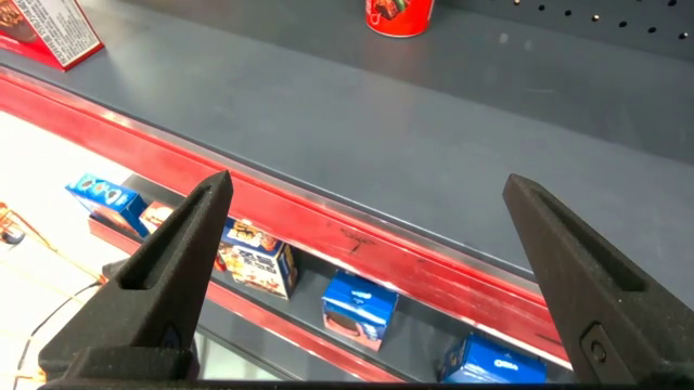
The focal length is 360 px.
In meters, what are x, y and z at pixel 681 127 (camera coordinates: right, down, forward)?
(0.337, -0.064, 0.342)

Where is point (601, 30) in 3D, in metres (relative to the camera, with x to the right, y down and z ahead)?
(0.295, -0.183, 0.394)

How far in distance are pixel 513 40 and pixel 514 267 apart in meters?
0.30

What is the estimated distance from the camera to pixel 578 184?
0.968ft

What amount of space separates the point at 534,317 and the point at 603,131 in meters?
0.20

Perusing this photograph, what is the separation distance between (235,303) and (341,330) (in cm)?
20.0

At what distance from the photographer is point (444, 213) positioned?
270 mm

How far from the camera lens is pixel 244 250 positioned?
20.18 inches

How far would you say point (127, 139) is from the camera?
33.0cm

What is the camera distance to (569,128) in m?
0.33

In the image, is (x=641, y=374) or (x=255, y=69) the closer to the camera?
(x=641, y=374)

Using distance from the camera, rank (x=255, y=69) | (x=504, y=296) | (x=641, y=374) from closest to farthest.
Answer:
(x=641, y=374) → (x=504, y=296) → (x=255, y=69)

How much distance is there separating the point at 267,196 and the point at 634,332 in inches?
10.46

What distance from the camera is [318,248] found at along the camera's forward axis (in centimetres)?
31.9

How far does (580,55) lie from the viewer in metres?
0.40

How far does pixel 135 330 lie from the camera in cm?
6.6

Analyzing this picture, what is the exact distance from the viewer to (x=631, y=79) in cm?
38.0

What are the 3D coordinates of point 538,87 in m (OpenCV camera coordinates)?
(0.206, -0.110, 0.365)

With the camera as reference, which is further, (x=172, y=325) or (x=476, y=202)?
(x=476, y=202)

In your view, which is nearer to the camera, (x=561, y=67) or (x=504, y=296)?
(x=504, y=296)

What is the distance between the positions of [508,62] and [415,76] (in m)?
0.11

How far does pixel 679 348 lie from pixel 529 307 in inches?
8.34

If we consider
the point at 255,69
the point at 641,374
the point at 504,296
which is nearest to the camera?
the point at 641,374
